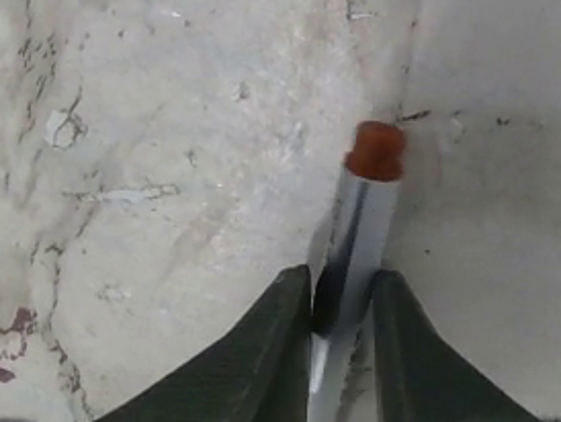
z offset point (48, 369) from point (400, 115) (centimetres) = 4.2
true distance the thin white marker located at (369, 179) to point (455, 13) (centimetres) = 3.2
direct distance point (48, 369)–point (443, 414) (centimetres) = 12.2
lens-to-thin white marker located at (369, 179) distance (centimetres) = 13.8
